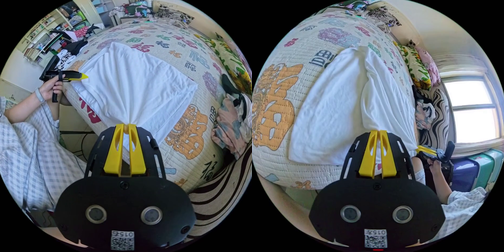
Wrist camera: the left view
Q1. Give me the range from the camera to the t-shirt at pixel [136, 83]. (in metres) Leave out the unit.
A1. 0.232

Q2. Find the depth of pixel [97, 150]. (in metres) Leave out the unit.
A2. 0.075

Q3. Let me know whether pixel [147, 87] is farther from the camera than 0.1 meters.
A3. yes

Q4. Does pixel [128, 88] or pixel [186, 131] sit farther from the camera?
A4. pixel [128, 88]

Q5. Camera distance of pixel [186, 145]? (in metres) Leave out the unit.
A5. 0.180

